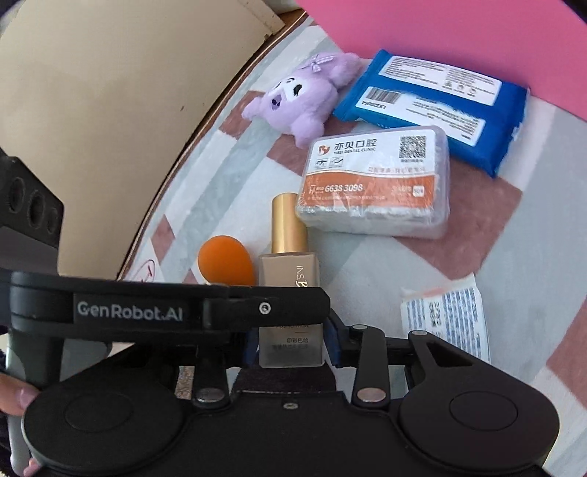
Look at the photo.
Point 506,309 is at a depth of 4.2 inches.
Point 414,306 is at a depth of 4.6 inches.
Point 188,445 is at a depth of 1.6 inches.
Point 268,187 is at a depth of 9.1 inches.
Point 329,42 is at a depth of 9.7 inches.
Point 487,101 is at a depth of 4.6 inches.
